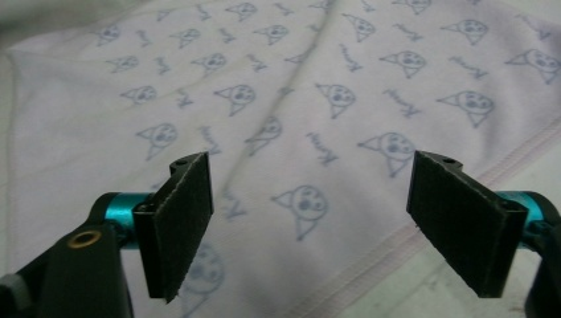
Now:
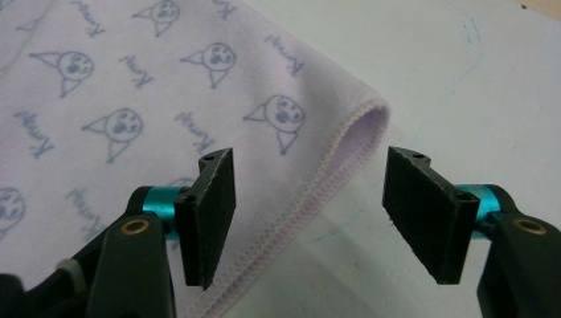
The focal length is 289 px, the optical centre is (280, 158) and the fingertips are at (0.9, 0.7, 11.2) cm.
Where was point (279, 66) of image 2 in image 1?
[530, 33]
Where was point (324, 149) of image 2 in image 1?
out of view
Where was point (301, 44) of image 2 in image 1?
[544, 22]
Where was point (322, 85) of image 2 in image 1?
out of view
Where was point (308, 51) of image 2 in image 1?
[553, 25]
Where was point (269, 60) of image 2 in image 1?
[523, 27]
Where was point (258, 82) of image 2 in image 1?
[514, 41]
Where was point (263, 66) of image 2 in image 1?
[518, 32]
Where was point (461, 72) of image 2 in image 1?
out of view
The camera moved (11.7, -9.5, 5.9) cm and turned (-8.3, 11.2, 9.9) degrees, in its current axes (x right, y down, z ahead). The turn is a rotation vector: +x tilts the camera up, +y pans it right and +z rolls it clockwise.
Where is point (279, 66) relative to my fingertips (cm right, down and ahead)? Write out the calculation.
Same point in image 1: (530, 33)
Lens distortion: small
With the camera's turn undone = (530, 33) rotated by (8.3, -11.2, -9.9) degrees = (434, -35)
Shift in x = 434 - 279 = 155 px
Pixels from centre = 434 - 280 = 154 px
Depth = (focal length · move right - pixels from centre · move ahead) / shift = (289 · 11.7 - 154 · 5.9) / 155 = (3381.3 - 908.6) / 155 = 2472.7 / 155 = 16.0 cm
Right of the camera = (x - centre x) · depth / focal length = (279 - 280) · 16.0 / 289 = -0.1 cm
Down from the camera = (y - centre y) · depth / focal length = (66 - 158) · 16.0 / 289 = -5.1 cm
From the fingertips = (right, down, depth) - fingertips = (-0.1, -5.1, 16.0) - (0.9, 0.7, 11.2) = (-1.0, -5.8, 4.8) cm
Between the fingers? no
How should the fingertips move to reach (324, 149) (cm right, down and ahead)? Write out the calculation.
Same point in image 1: out of view, so can't triangulate
Depth ≈ 13.0 cm
Right of the camera = (x - centre x) · depth / focal length = (324 - 280) · 13.0 / 289 = 2.0 cm
Down from the camera = (y - centre y) · depth / focal length = (149 - 158) · 13.0 / 289 = -0.4 cm
From the fingertips = (right, down, depth) - fingertips = (2.0, -0.4, 13.0) - (0.9, 0.7, 11.2) = (1.1, -1.1, 1.8) cm
Between the fingers? no
